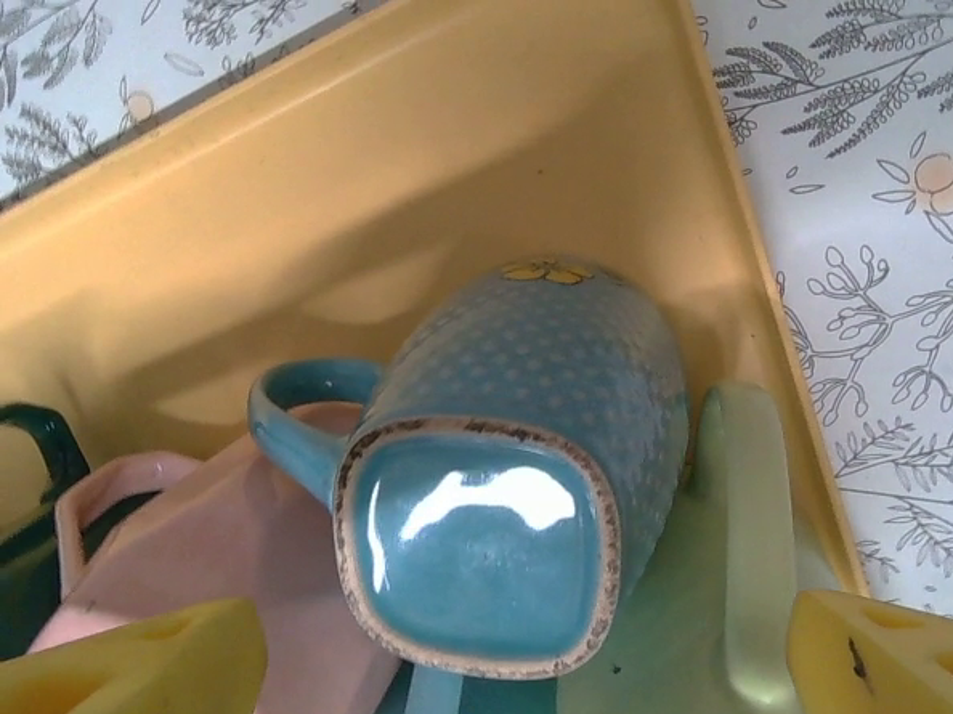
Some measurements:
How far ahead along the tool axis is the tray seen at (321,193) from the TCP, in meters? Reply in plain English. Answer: The forward offset of the tray seen at (321,193) from the gripper's fingertips along the gripper's pointing direction is 0.135 m.
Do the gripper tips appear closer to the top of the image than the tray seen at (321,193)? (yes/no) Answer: No.
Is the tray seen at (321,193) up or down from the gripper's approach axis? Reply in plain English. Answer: To aim directly at the tray seen at (321,193), the end effector must shift, in its own frame, up.
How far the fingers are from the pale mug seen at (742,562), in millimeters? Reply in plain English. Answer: Measured at the fingertips, my distance to the pale mug seen at (742,562) is 57 mm.
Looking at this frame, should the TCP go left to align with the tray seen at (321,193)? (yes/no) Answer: yes
